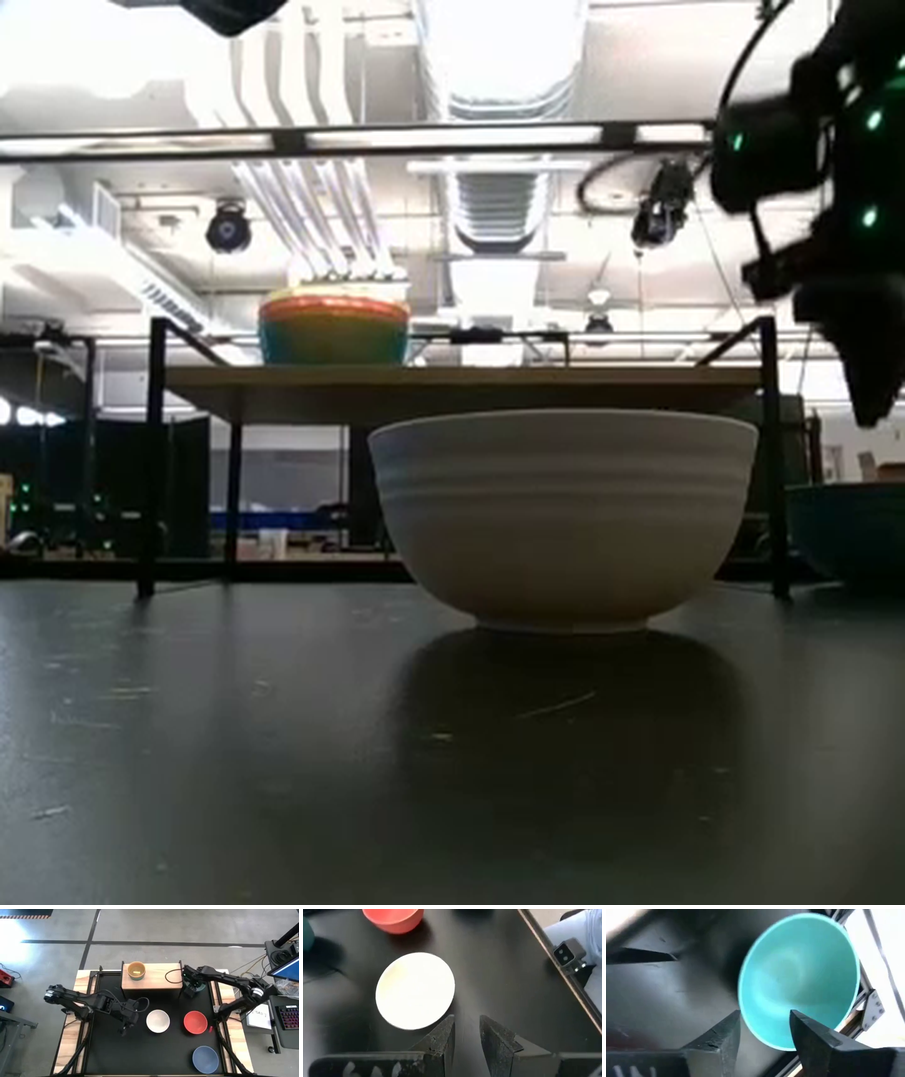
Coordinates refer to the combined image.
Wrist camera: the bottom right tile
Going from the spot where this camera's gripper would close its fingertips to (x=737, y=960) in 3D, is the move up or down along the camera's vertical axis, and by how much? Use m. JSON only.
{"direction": "up", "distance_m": 0.062}

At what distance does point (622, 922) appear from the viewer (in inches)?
6.44

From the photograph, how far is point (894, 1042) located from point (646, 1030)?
47.2 centimetres

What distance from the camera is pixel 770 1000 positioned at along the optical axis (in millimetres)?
227

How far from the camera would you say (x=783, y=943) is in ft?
0.65

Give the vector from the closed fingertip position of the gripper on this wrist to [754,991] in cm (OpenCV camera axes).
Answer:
(-1.1, -2.1, 10.4)

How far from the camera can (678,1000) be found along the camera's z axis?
195 mm

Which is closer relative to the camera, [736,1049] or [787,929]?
[736,1049]

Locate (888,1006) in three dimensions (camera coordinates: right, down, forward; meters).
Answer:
(0.269, 0.028, 0.302)

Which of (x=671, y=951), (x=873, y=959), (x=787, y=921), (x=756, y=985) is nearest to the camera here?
(x=787, y=921)

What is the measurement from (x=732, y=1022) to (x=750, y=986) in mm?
123

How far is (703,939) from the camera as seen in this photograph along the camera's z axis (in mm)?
190

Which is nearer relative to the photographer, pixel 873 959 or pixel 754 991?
pixel 754 991

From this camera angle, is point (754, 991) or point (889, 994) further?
point (889, 994)

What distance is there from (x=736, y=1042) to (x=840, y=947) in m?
0.17

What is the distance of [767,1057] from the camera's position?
0.25 m

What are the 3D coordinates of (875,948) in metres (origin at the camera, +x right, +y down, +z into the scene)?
(0.212, -0.078, 0.263)

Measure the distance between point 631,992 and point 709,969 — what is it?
95mm

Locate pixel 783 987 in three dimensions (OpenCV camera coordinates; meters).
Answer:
(0.042, -0.009, 0.231)

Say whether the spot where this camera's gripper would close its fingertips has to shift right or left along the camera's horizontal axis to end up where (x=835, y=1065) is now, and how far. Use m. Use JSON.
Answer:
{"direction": "right", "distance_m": 0.021}

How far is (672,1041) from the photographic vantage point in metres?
0.20

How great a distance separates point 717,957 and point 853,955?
0.17 m

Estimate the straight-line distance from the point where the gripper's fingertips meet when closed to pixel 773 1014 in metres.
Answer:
0.12

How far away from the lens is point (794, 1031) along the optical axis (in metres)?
0.10

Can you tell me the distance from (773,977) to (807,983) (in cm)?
5.4

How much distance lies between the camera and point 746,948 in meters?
0.21

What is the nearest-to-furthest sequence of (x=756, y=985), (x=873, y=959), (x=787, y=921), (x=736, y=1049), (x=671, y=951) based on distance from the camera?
(x=736, y=1049), (x=787, y=921), (x=671, y=951), (x=756, y=985), (x=873, y=959)
